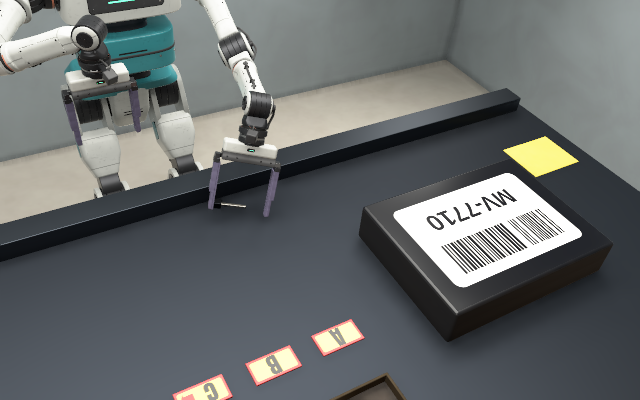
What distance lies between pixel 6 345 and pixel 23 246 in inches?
9.78

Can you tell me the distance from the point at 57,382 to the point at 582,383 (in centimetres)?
104.0

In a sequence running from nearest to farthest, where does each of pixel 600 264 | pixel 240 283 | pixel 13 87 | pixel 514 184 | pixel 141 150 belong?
pixel 240 283 → pixel 600 264 → pixel 514 184 → pixel 13 87 → pixel 141 150

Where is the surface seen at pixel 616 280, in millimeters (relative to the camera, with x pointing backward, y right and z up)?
(-1458, 717, -195)

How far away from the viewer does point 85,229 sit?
4.638 ft

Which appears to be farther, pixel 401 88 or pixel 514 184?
pixel 401 88

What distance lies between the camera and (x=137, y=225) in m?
1.471

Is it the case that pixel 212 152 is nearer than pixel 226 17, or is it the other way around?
pixel 226 17

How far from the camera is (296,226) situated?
1.512 meters

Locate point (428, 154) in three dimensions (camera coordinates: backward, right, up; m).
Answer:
(-1.783, 0.321, 0.135)

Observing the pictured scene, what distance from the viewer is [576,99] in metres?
3.039

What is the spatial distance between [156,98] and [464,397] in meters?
1.393

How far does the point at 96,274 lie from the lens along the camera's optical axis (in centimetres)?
134.7

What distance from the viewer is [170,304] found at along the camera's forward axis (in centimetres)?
130.2

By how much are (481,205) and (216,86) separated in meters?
1.950

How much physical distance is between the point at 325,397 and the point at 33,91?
2.110m

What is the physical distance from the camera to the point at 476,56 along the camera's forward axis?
3.576 meters

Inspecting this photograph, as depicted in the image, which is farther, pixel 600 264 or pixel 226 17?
pixel 226 17

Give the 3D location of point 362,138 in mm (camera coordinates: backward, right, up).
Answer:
(-1731, 122, 177)

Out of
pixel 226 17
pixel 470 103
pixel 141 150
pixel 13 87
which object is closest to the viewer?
pixel 226 17

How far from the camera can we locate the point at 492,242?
1379 millimetres

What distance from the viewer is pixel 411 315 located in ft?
4.363

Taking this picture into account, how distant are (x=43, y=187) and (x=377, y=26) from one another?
1.931 m
